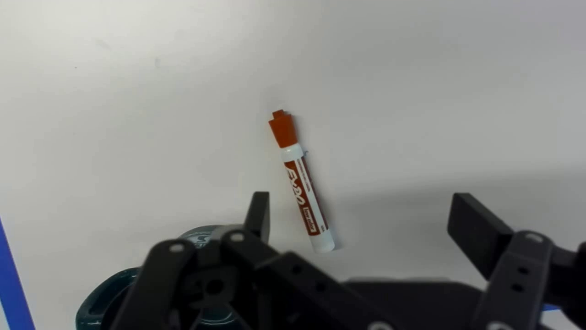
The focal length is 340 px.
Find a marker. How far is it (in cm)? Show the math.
Location: (281, 124)
Edges: (277, 111), (324, 252)
Span in pixels = sqrt((324 - 277)**2 + (252 - 111)**2) = 149 px
True span ~ 12.1 cm
Distance from the camera = focal length * true span / span in pixels = 340 * 12.1 / 149 = 27.6 cm
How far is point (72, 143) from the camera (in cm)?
27.6
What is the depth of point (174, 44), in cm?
25.9
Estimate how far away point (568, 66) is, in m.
0.259
